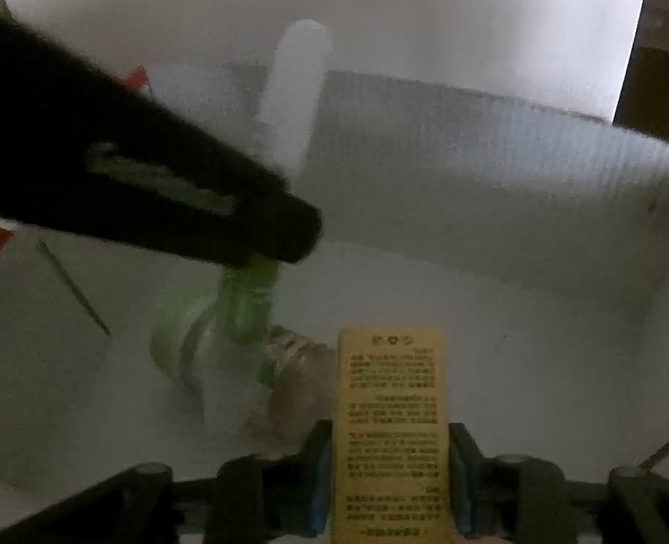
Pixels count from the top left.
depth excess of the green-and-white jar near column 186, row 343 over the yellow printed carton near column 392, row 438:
88 mm.
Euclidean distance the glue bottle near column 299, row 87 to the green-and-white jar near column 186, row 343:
118 mm.
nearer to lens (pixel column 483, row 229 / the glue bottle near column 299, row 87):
The glue bottle near column 299, row 87.
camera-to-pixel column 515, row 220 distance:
243 mm.
